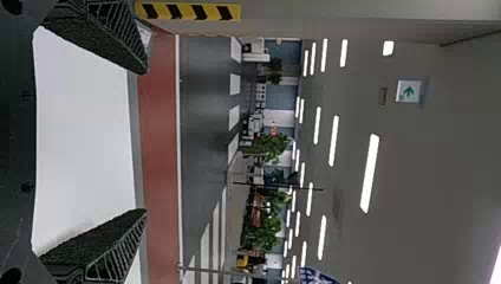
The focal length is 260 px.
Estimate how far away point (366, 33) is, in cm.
222.2
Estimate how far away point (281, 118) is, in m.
14.08
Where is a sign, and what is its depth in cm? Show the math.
Position in the image: (409, 86)
Edges: (397, 91), (420, 92)
Span in the image = √((420 - 397)² + (92 - 91)²) = 23 px
Actual span ≈ 22.9 cm
Distance = focal length · actual span / span in the image = 260 · 22.9 / 23 = 258.9 cm
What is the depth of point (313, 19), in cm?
185.0
